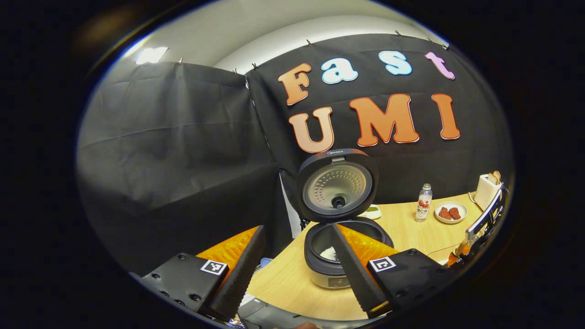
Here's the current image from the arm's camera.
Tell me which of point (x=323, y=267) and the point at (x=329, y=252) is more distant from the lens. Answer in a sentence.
The point at (x=329, y=252) is further away.

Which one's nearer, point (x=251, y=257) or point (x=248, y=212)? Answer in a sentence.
Point (x=251, y=257) is nearer.

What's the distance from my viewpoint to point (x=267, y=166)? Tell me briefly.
Roughly 1.023 m from the viewpoint.

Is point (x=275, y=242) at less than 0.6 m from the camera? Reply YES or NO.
NO

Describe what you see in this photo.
A round, fisheye view shows a two-pronged gripper with orange tips reaching toward a dark, round appliance with its lid open. Nearby are a bottle and a white dish holding reddish-brown items. Behind them, black fabric is hung up with colourful letters spelling "Fast UMI".

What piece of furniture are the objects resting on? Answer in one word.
Table

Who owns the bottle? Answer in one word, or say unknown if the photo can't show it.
Unknown

